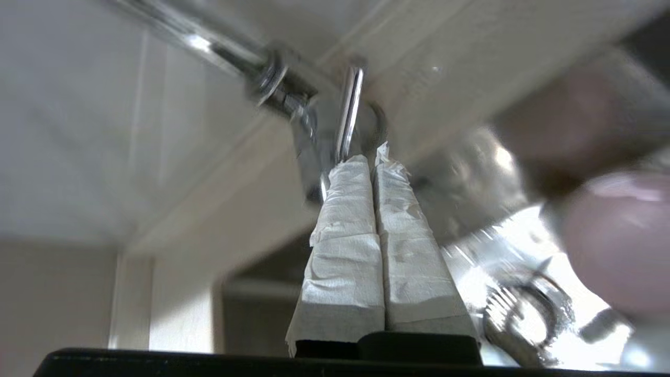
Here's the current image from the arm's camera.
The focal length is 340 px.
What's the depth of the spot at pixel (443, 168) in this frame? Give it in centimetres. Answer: 29.8 cm
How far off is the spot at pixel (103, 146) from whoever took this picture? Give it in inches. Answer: 13.5 in
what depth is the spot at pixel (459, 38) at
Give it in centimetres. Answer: 27.0 cm
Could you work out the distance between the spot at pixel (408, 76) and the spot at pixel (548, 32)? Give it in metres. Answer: 0.107 m
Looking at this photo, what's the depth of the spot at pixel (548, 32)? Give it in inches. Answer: 8.9 in
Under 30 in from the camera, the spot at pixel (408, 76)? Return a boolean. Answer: true
